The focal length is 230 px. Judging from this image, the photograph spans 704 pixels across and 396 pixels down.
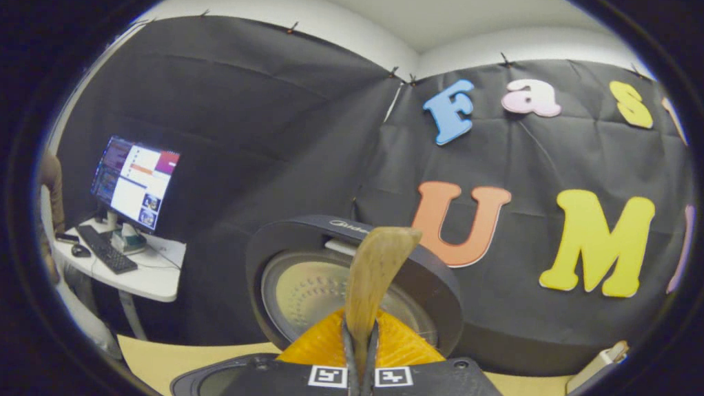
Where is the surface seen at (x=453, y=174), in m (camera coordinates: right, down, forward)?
(0.381, -0.110, 0.795)

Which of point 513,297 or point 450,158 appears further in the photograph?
point 450,158

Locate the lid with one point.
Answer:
[306, 290]

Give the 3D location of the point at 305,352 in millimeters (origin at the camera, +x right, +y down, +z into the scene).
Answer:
(-22, 78, 79)

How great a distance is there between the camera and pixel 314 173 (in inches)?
40.86

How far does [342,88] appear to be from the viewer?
1.158 metres

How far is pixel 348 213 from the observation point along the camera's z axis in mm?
1095

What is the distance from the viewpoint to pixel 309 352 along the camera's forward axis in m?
0.078

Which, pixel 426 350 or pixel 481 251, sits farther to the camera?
pixel 481 251

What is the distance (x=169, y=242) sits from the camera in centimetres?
78.2

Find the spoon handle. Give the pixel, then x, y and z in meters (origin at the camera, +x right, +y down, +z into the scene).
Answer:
(370, 281), at (0.009, 0.046, 0.104)

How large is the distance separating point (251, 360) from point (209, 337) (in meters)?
1.244

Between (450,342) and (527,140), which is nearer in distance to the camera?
(450,342)

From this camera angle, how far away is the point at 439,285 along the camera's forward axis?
0.130 m

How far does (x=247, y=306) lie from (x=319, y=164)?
0.830 meters

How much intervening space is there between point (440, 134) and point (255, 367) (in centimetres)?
105.1

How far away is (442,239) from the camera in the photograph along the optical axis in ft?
2.334

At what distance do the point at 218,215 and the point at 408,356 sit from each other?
100.9 cm

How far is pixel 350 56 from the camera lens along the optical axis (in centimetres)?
119.7
